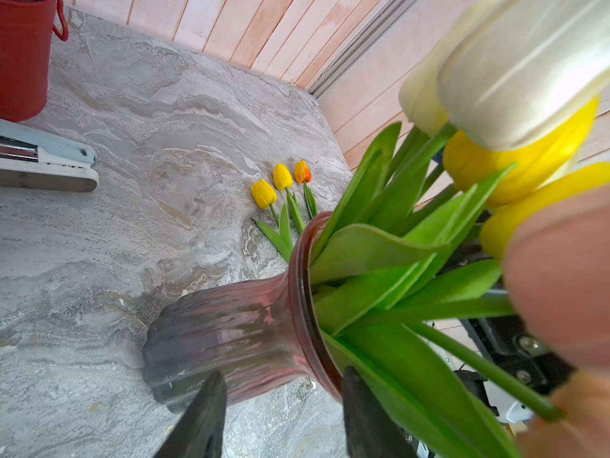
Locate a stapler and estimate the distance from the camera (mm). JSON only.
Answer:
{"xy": [8, 155], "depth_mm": 187}

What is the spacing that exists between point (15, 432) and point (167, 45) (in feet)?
1.57

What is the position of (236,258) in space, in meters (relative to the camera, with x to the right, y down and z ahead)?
(-0.097, 0.039, 0.348)

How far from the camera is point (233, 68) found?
521 millimetres

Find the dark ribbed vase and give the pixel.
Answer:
(226,336)

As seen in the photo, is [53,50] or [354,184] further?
[53,50]

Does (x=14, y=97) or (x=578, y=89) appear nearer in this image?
(x=578, y=89)

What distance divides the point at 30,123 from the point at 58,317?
0.18 metres

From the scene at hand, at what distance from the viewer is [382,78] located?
72.1 centimetres

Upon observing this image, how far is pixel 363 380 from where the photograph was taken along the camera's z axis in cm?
8.6

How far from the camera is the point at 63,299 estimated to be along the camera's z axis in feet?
0.66

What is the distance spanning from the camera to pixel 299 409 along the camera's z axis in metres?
0.33

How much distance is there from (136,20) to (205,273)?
374 mm

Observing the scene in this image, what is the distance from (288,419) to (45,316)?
0.900 ft

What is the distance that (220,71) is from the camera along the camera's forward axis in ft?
1.59

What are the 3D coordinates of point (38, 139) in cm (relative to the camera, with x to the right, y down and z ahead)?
(-23.2, -7.3, 20.5)

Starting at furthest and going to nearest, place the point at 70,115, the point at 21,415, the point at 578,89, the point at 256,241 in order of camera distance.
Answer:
the point at 256,241, the point at 70,115, the point at 21,415, the point at 578,89

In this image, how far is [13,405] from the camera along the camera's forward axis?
16.0cm

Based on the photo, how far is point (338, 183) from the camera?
0.68 meters
